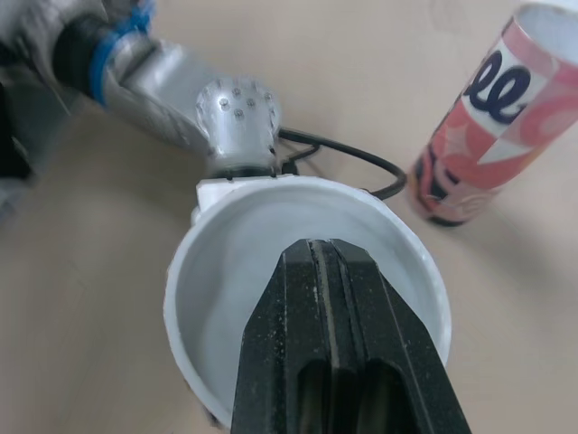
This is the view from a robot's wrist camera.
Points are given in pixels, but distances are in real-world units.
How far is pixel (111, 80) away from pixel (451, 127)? 8.7 inches.
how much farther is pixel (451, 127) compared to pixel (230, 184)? 1.9 inches.
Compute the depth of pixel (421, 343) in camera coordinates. 2.4 inches.
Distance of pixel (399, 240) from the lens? 4.0 inches.
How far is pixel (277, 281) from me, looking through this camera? 2.8 inches.
